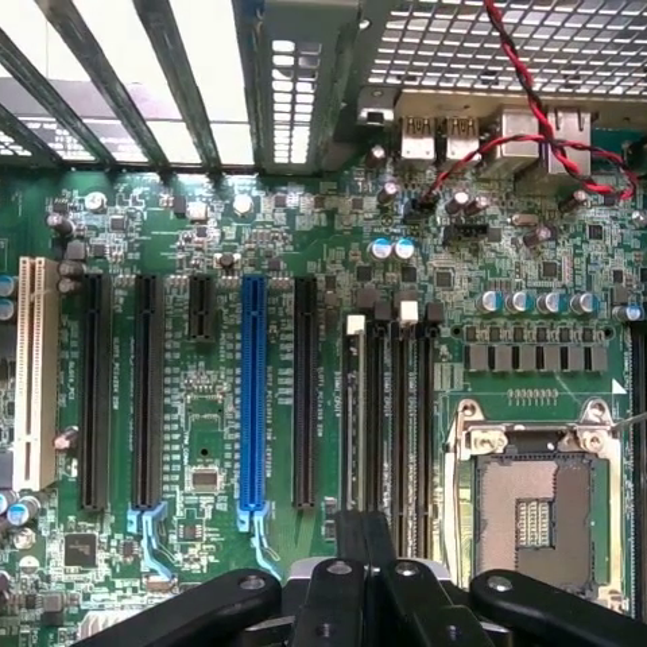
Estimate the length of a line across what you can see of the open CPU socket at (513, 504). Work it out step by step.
True size ≈ 7.8 cm
Opposite edges: (442, 505), (621, 503)
Size in the image = √((621 - 442)² + (505 - 503)²) = 179 px
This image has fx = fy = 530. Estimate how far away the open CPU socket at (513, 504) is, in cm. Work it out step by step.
Distance = focal length · true size / size in the image = 530 · 7.8 / 179 = 23.1 cm
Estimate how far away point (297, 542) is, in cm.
21.4
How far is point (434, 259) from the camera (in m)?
0.222
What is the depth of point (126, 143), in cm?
19.0
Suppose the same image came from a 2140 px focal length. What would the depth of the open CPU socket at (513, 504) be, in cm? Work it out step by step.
Distance = focal length · true size / size in the image = 2140 · 7.8 / 179 = 93.3 cm
